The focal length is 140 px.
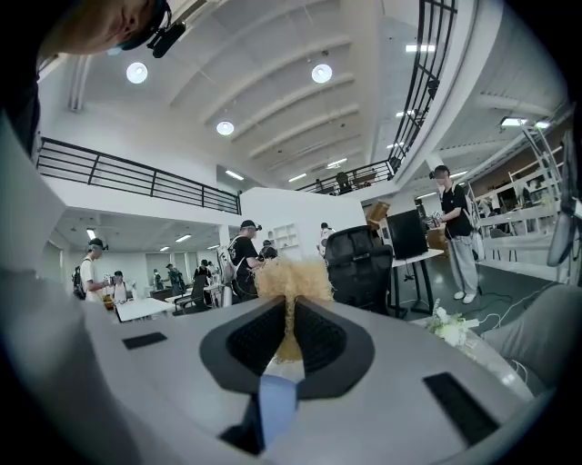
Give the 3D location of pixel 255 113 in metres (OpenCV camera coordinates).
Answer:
(-1.245, -3.852, 3.729)

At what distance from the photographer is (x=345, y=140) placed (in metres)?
5.230

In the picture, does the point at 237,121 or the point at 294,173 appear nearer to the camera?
the point at 237,121

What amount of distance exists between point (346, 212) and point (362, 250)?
2.942 m

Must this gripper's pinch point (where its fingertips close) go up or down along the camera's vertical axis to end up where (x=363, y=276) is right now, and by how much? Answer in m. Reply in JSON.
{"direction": "down", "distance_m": 0.224}

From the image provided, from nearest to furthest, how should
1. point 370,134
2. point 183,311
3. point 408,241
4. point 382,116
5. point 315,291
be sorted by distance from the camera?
point 315,291, point 408,241, point 183,311, point 382,116, point 370,134

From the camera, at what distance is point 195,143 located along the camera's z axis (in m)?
3.410

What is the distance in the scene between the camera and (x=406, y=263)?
1056 mm

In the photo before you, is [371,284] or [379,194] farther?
[379,194]

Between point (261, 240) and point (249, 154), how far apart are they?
12.742ft

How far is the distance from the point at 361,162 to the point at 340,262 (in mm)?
6575

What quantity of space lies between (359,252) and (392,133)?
18.774ft

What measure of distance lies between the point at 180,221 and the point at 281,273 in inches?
152.81

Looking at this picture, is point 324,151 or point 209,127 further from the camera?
point 324,151

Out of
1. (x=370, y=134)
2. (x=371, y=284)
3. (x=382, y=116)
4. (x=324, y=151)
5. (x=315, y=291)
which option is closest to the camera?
(x=315, y=291)

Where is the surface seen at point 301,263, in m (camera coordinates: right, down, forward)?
(0.008, 0.030, 0.112)

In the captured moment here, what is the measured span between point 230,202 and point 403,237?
468.1 cm

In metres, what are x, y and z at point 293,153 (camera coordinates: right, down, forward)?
(0.058, -3.349, 5.648)

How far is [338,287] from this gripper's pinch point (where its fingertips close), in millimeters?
718

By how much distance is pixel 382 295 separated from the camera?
719mm

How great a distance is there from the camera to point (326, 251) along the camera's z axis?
0.785 meters

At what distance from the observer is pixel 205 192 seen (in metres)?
3.577

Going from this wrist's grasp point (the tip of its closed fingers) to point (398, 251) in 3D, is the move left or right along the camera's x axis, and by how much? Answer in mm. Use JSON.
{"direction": "right", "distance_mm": 1088}

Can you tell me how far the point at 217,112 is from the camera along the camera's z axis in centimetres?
330.6

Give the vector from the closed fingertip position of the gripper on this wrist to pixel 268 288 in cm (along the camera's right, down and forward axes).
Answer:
(-1.3, -0.2, 0.2)

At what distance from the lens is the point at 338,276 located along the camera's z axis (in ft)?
2.320

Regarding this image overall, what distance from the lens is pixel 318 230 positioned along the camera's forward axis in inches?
139.37
